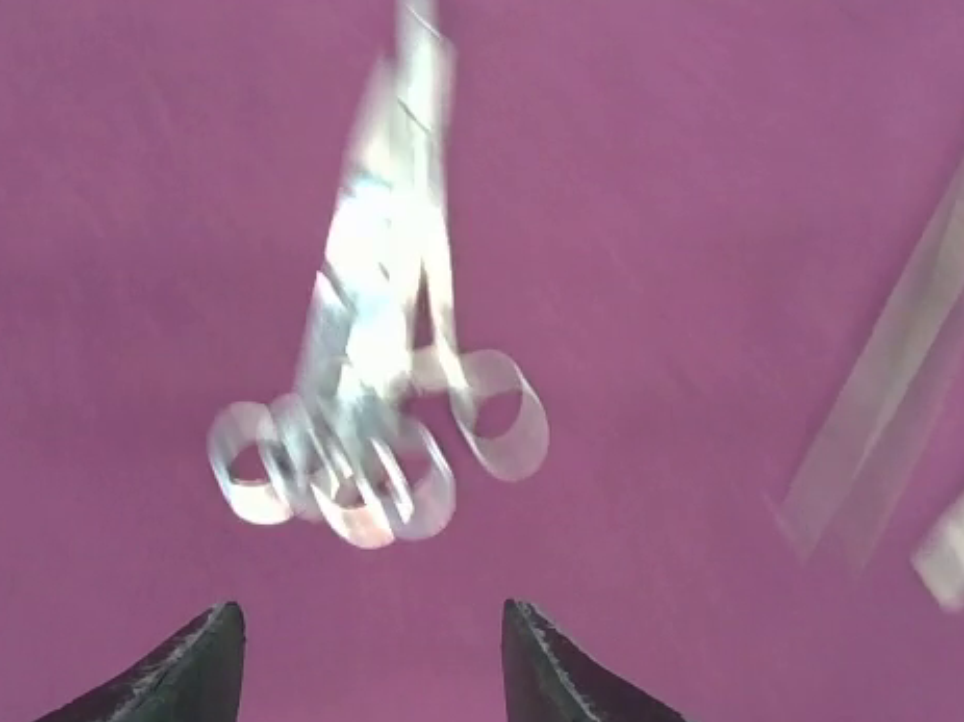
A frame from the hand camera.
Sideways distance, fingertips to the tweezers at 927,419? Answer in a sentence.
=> Compared with the fingertips, the tweezers at 927,419 sits off to the side by 158 mm right.
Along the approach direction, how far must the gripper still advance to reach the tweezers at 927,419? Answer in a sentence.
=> The fingertips would draw level with the tweezers at 927,419 after a forward move of 88 mm.
